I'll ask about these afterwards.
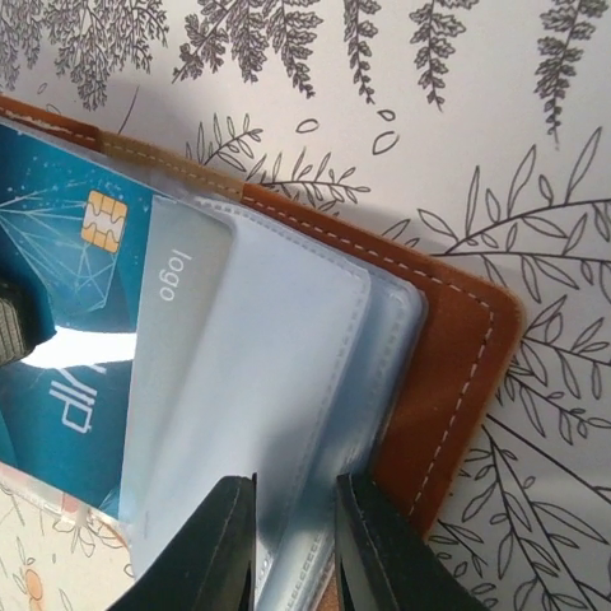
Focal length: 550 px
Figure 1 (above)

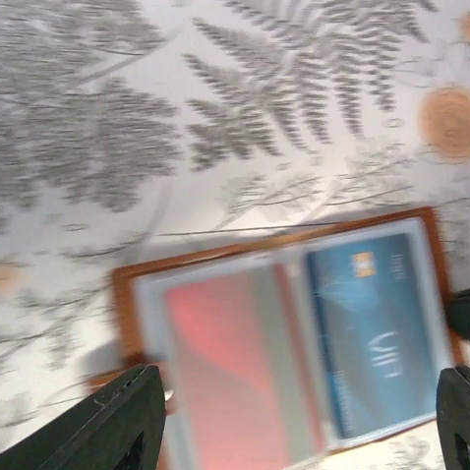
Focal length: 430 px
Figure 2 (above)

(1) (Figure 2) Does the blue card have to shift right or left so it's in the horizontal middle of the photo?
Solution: left
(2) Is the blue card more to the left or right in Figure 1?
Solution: left
